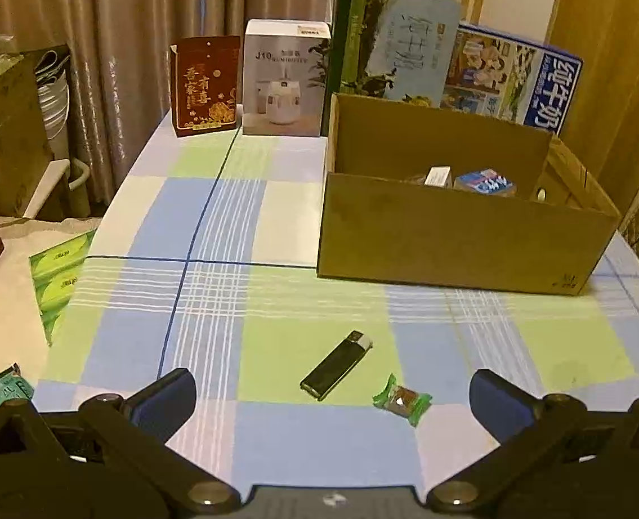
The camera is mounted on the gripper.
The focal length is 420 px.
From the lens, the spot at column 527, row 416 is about 9.1 centimeters away.
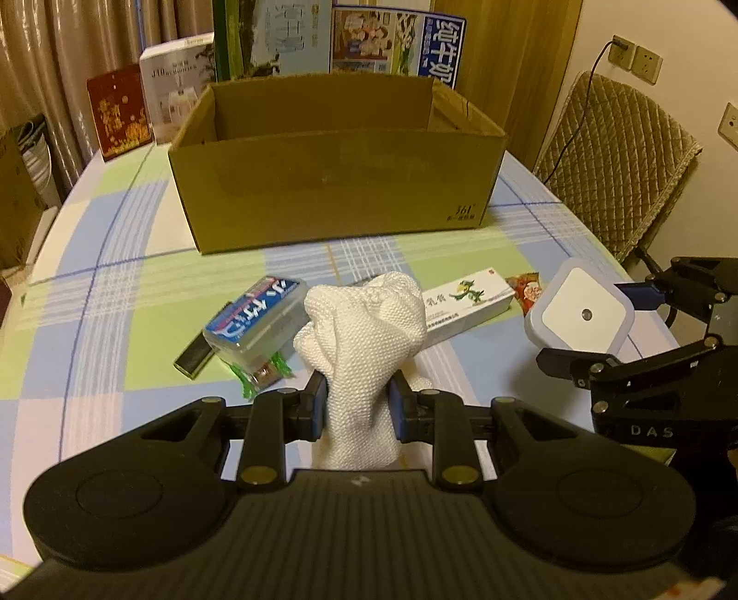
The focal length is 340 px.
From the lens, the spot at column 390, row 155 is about 29.9 centimeters away.
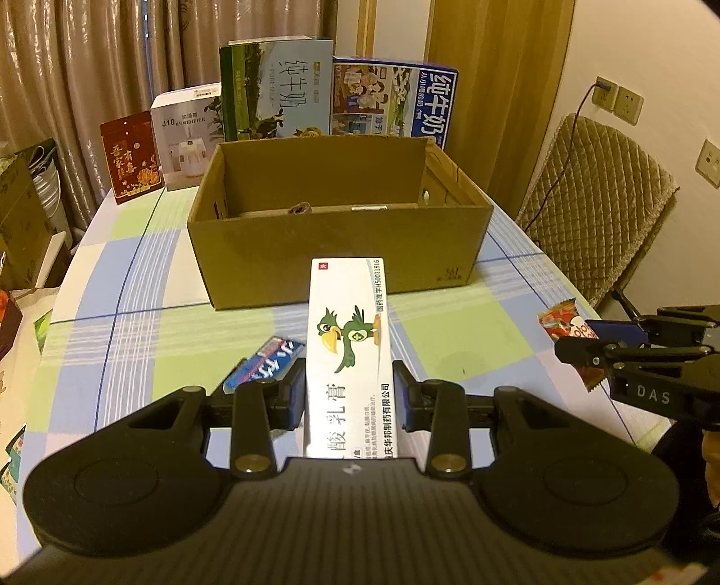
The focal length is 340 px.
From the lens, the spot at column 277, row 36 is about 112.4 centimeters away.
